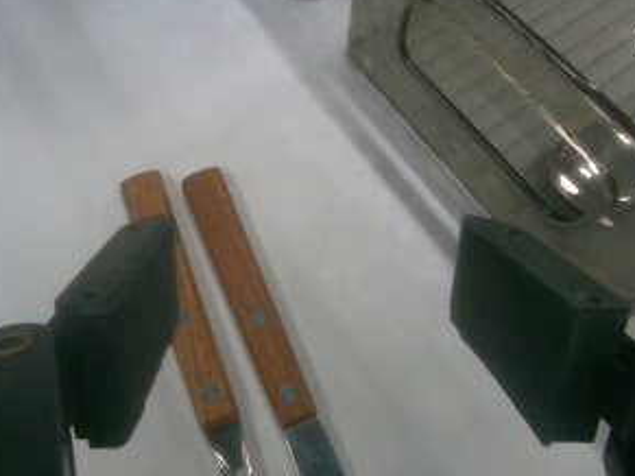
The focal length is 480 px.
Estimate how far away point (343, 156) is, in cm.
19.5
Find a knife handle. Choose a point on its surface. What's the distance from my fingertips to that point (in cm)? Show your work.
Where the fingertips would meet: at (309, 241), depth ≈ 11.2 cm
Knife handle: at (206, 193), depth ≈ 18.3 cm
Ahead = object depth - fingertip depth = 18.3 - 11.2 = 7.1 cm
Right of the fingertips ≈ -3.4 cm
Down from the fingertips ≈ -1.5 cm
Distance = √(ahead² + right² + down²) = √(7.1² + (-3.4)² + (-1.5)²) = 8.0 cm
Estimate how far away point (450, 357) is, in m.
0.166
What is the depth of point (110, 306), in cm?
6.7
